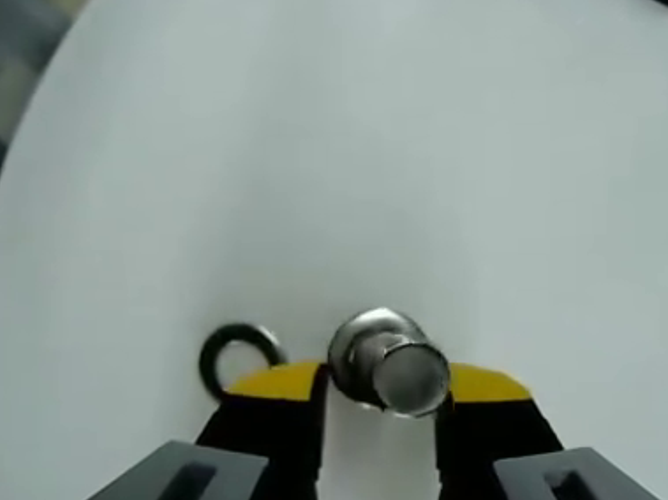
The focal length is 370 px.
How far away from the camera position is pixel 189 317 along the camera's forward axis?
0.464ft

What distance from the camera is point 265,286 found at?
144mm

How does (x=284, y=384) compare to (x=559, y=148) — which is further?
(x=559, y=148)

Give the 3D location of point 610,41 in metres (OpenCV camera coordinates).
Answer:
(0.191, -0.140, 0.176)

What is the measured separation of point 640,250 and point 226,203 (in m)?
0.203

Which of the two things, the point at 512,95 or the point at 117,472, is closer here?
the point at 117,472

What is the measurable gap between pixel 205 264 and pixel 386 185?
0.082 metres

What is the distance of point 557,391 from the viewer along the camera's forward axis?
13.3cm

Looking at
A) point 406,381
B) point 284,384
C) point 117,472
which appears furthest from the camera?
point 117,472

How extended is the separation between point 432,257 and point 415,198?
0.086 ft

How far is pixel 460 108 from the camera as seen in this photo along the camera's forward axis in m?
0.161

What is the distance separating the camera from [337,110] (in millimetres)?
161

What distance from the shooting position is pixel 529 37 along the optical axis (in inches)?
6.81

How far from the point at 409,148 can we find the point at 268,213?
0.219 feet

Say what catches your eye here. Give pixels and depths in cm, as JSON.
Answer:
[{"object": "large bolt", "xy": [388, 365], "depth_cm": 7.5}]

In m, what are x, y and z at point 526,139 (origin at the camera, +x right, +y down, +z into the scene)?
(0.092, -0.052, 0.158)

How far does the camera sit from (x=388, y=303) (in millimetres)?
143

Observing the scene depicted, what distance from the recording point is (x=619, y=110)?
0.163 meters
